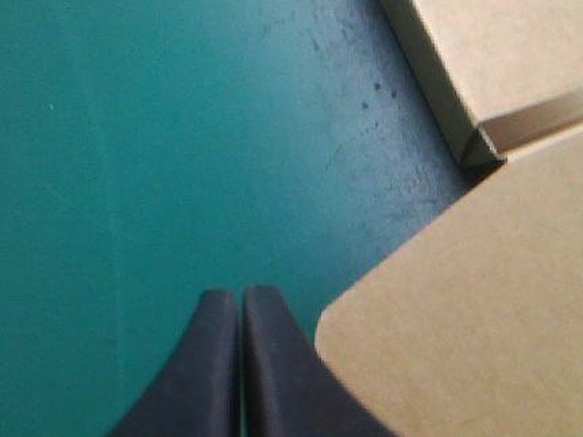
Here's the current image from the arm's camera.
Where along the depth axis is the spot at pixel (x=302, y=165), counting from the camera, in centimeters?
Approximately 37.4cm.
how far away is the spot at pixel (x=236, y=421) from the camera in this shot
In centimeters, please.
About 10.2cm.
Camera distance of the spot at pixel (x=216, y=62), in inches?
About 15.6in from the camera.
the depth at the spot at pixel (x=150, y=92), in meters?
I'd estimate 0.402m.
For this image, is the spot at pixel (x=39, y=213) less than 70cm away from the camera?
Yes
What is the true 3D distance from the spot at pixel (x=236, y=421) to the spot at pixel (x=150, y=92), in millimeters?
I get 328mm.
